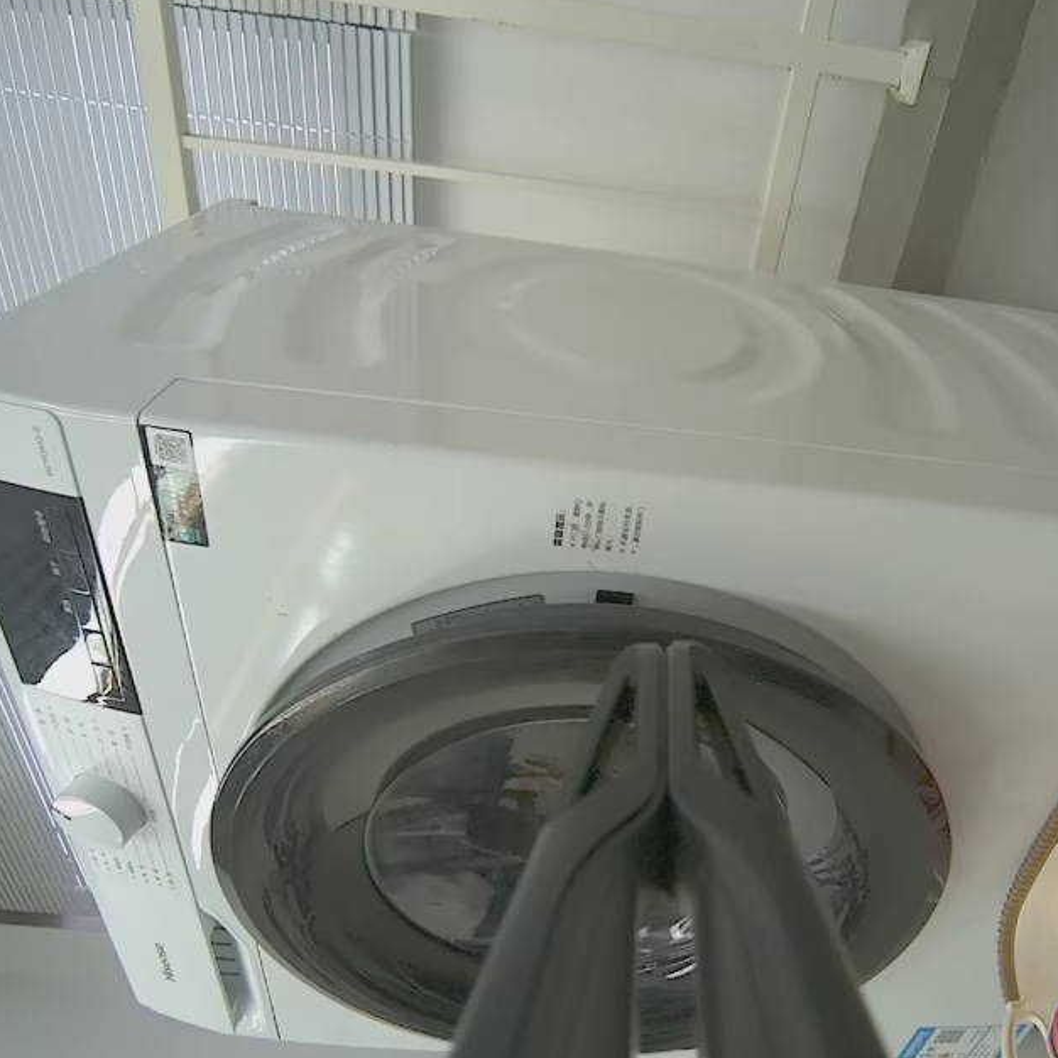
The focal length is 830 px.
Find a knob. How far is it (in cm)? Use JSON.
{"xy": [95, 808], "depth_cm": 55.2}
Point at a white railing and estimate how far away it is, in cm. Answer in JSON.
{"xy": [801, 48], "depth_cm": 105.8}
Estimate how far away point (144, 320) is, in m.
0.51
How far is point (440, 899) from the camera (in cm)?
60.6
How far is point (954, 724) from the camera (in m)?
0.51
